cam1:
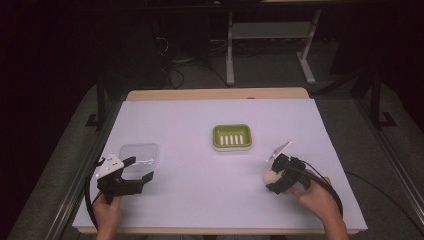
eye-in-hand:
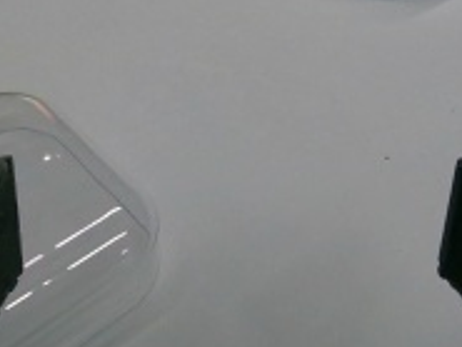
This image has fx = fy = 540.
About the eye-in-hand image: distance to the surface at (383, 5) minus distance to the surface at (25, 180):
9.6 cm.
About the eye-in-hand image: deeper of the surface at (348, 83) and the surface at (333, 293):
The surface at (348, 83).
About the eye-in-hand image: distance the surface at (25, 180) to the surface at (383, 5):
20.8 cm.
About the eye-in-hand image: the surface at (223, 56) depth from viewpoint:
25.8 cm.
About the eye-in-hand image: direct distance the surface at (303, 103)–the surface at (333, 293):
9.1 cm.
